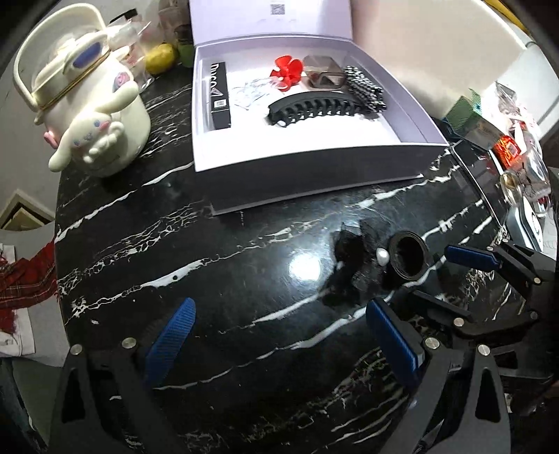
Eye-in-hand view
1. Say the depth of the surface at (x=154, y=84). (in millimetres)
234 millimetres
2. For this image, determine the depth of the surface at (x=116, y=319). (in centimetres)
13.6 centimetres
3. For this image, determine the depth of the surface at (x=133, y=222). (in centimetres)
16.4 centimetres
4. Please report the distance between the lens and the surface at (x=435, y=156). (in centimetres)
16.0 centimetres
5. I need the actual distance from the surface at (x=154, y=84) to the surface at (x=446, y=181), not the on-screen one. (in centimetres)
44.5 centimetres
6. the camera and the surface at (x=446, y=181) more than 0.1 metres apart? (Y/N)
Y
